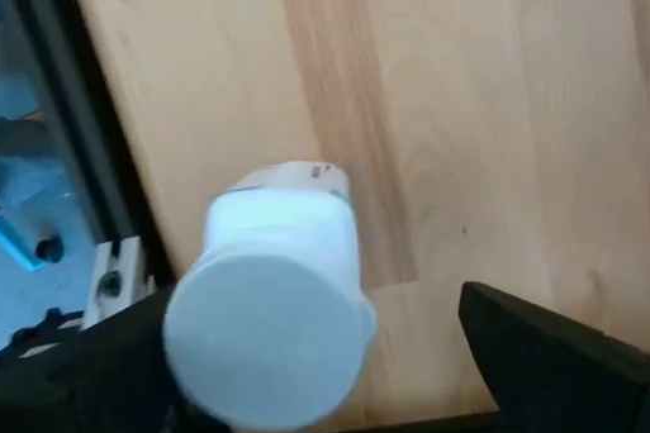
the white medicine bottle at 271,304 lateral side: left
